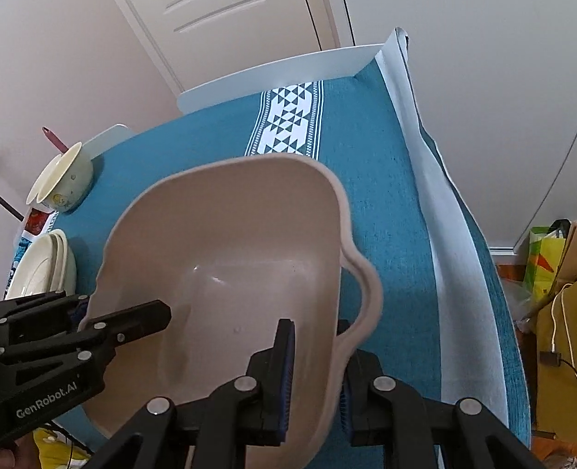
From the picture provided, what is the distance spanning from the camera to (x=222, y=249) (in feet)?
0.616

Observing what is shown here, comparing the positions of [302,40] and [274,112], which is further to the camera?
[302,40]

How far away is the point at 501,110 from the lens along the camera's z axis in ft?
1.328

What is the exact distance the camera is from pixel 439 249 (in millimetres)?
138

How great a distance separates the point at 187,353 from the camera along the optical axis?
6.67 inches

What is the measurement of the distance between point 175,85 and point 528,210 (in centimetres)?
163.7

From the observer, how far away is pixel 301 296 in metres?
0.164

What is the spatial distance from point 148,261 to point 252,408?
0.466 ft

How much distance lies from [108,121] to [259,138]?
1118 mm

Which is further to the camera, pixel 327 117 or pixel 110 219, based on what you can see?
pixel 110 219

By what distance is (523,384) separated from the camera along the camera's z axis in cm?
7.3

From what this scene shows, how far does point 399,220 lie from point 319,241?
0.052m

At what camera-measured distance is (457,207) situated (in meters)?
0.115

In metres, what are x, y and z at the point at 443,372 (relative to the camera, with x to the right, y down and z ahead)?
(0.075, 0.067, 0.111)

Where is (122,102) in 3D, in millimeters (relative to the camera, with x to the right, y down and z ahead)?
(-762, -614, 1032)

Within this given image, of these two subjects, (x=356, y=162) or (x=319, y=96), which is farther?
(x=319, y=96)

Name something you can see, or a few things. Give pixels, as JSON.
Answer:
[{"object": "yellow seat", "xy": [569, 404]}, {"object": "door", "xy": [218, 2]}]

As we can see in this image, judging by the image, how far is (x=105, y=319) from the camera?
0.416 feet
